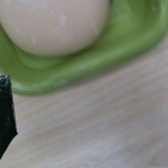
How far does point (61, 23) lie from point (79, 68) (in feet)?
0.072

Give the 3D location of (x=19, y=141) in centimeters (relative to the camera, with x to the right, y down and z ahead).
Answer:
(-4.2, 3.8, 17.5)

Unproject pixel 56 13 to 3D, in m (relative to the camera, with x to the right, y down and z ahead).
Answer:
(-0.012, -0.031, 0.115)

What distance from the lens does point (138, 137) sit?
0.162m

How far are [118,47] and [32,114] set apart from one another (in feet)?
0.266

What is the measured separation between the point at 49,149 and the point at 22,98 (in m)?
0.038

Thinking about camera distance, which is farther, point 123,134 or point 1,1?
point 123,134

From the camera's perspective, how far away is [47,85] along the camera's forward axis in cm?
12.7

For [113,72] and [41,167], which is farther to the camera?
[41,167]

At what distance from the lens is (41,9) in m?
0.114

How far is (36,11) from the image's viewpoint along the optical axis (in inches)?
4.53

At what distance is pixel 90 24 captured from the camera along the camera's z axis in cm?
11.7

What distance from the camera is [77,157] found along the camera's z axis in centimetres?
17.2

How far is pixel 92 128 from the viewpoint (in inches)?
6.51

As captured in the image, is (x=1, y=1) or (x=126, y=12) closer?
(x=1, y=1)

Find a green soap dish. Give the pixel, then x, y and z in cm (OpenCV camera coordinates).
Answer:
(148, 23), at (3.0, -2.8, 11.8)

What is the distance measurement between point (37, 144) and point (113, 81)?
0.217 ft

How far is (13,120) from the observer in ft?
0.319
